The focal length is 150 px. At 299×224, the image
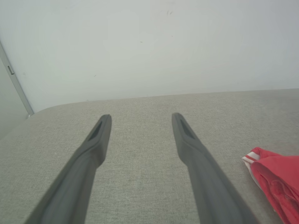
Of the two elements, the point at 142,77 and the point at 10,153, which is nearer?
the point at 10,153

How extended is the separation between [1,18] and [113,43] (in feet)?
1.41

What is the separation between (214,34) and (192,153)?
64.0 cm

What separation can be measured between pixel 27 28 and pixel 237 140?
2.587 ft

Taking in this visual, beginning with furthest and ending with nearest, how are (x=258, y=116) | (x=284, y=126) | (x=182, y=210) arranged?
(x=258, y=116)
(x=284, y=126)
(x=182, y=210)

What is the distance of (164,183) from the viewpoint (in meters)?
0.23

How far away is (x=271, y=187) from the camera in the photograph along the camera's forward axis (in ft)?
0.60

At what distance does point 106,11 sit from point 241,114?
0.56 m

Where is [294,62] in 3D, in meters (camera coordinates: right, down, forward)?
(0.632, -0.215, 0.630)

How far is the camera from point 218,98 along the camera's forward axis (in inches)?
17.91

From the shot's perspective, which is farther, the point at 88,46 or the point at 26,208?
the point at 88,46

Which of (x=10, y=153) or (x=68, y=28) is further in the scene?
(x=68, y=28)

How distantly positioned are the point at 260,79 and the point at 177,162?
65.2 cm

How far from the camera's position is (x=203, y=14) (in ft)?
1.79

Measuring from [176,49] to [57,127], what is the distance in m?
0.50

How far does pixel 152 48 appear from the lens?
603 millimetres

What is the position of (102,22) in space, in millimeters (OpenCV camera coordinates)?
(-174, -336, 556)

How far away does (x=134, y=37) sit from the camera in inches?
22.98

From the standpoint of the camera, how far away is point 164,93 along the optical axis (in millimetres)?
696

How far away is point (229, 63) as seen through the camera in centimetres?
63.1

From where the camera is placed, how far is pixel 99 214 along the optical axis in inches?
7.87

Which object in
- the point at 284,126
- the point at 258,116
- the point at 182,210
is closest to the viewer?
the point at 182,210

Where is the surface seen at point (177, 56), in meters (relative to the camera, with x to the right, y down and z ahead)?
(0.116, -0.226, 0.618)
